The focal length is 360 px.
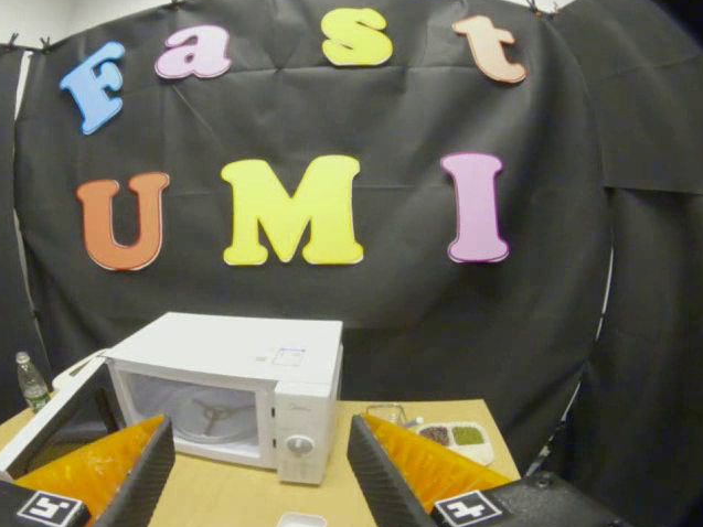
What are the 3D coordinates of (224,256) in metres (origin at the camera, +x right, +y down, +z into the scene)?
(-0.333, -0.024, 0.894)

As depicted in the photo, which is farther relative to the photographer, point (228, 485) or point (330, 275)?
point (330, 275)

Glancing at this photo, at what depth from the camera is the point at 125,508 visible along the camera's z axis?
2.37 inches

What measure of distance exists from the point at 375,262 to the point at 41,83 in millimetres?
1381

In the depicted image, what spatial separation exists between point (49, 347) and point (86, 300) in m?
0.336

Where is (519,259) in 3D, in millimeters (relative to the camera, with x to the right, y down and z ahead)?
(465, -19, 894)

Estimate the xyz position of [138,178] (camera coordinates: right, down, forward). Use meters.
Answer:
(-0.584, -0.291, 0.846)

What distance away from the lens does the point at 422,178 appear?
89.0cm

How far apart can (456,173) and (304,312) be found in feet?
1.900

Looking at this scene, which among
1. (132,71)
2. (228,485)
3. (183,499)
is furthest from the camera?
(132,71)

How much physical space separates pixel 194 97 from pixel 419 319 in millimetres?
928

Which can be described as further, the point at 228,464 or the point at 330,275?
the point at 330,275

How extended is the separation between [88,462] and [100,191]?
1056 millimetres

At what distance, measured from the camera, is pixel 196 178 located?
0.869m

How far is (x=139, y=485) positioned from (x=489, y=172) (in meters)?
0.976

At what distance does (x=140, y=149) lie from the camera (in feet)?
2.754

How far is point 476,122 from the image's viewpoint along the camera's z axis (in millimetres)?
862

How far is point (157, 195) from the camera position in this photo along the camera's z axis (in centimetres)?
85.8

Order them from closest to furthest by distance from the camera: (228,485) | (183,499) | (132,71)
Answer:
(183,499) → (228,485) → (132,71)

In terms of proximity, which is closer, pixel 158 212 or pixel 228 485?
pixel 228 485

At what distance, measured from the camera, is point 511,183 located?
870mm

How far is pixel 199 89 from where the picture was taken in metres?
0.829

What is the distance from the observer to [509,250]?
35.14 inches
